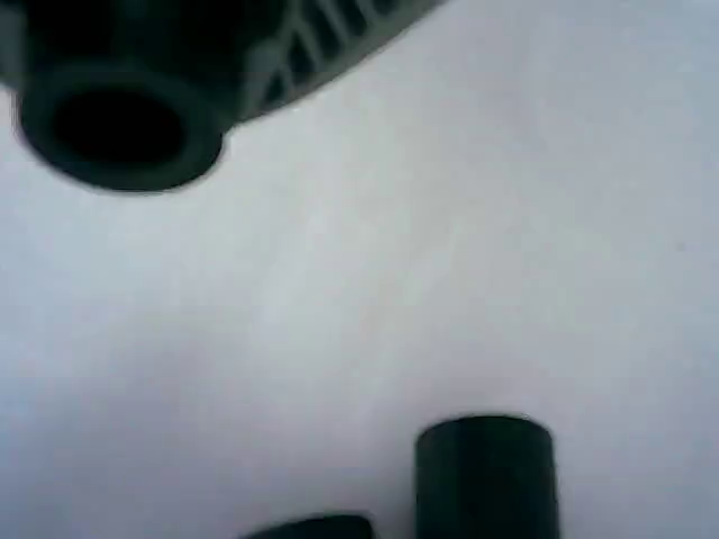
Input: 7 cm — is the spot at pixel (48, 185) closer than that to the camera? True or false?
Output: false
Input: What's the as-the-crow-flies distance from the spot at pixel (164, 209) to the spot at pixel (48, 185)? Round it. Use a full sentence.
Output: The distance separating the spot at pixel (164, 209) and the spot at pixel (48, 185) is roughly 4 cm.
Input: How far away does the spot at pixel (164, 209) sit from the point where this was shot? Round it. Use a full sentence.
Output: The spot at pixel (164, 209) has a depth from the camera of 17 cm.
